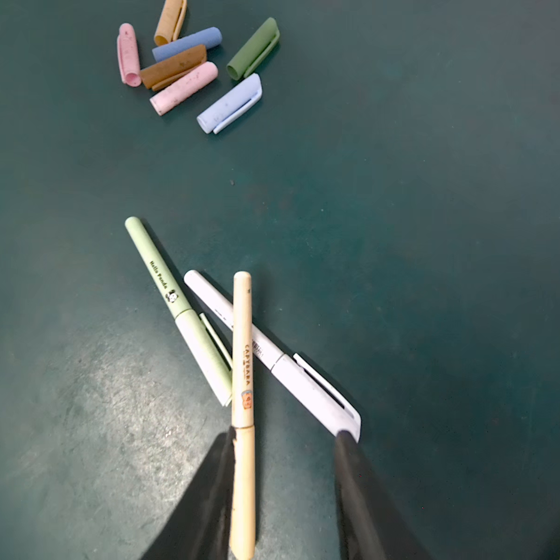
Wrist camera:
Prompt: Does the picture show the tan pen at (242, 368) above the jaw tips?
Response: Yes.

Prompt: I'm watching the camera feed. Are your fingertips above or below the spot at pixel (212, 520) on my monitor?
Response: Above.

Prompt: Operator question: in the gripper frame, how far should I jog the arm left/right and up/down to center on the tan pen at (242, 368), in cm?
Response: Left by 2.1 centimeters / down by 3.6 centimeters.

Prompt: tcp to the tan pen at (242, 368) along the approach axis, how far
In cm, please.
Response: 7.0 centimeters.

